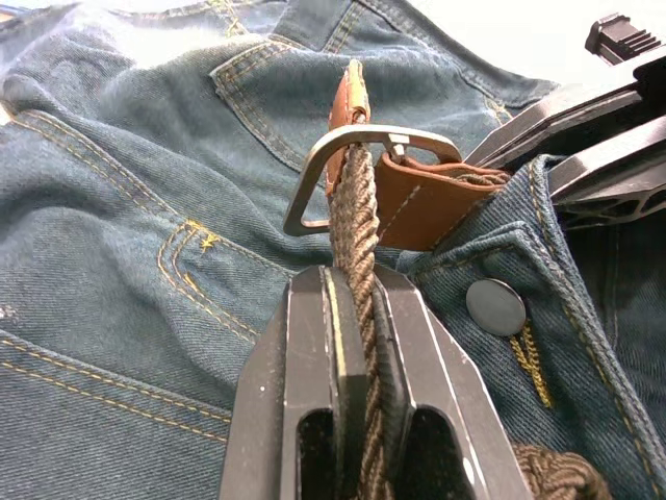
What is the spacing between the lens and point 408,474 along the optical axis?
2.43 inches

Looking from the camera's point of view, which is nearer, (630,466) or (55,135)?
(630,466)

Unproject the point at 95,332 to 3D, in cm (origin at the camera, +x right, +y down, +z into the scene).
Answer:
(-7.7, 2.8, 13.6)

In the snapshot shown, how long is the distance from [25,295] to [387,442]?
0.462 feet

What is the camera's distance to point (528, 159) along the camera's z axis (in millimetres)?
114

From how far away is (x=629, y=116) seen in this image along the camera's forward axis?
11.0 centimetres

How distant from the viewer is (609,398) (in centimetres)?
8.3

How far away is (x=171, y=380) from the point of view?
127mm

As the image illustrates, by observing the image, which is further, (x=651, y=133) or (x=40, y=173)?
(x=40, y=173)

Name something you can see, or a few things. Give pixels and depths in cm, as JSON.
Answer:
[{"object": "metal button", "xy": [495, 307], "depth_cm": 10.3}, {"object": "silver buckle", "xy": [309, 179], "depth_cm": 10.3}]

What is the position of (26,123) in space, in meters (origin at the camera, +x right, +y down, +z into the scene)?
(-0.142, -0.059, 0.194)

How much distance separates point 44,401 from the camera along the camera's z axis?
123 millimetres

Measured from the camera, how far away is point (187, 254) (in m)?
0.158

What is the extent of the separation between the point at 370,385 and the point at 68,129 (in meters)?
0.191

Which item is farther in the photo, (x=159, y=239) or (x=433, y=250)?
(x=159, y=239)

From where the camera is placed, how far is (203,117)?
0.687ft

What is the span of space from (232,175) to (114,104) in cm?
7.5

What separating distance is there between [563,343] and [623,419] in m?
0.018
